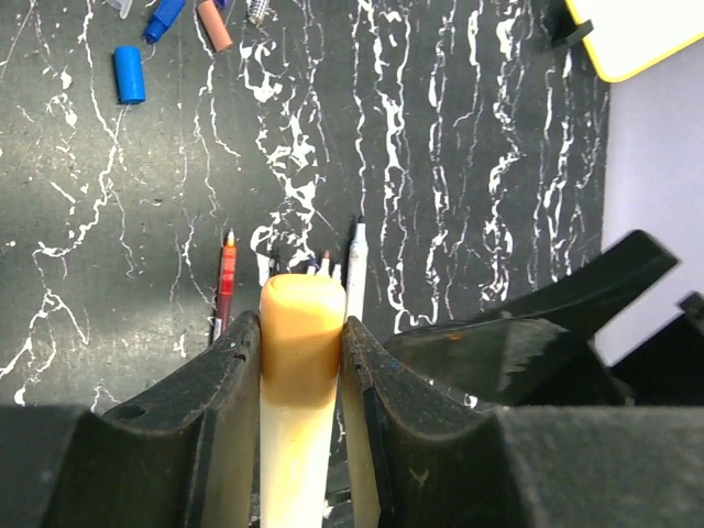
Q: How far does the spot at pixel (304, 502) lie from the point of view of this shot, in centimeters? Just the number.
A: 16.1
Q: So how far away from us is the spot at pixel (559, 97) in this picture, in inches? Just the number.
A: 23.4
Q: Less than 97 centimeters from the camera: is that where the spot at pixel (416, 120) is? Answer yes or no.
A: Yes
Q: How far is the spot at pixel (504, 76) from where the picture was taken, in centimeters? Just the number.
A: 52.4
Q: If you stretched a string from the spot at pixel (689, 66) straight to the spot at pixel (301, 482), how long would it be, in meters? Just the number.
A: 0.722
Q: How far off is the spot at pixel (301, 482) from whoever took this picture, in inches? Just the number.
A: 6.1
